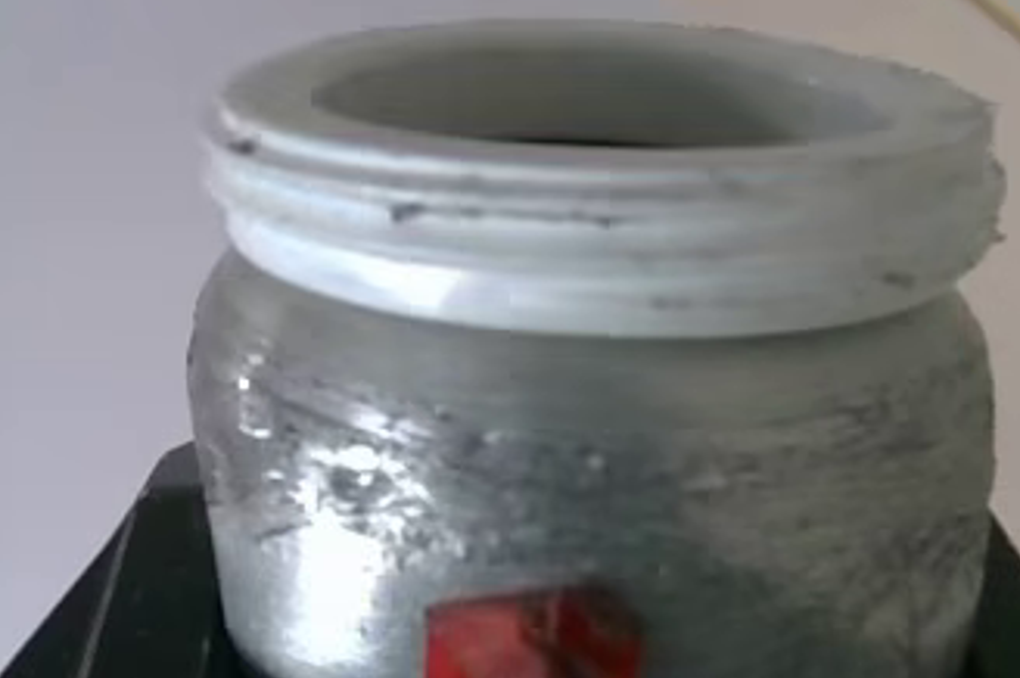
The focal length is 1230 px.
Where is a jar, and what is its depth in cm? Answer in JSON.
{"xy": [586, 598], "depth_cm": 5.7}
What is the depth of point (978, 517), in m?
0.065
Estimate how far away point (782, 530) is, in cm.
5.7
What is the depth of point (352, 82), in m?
0.071
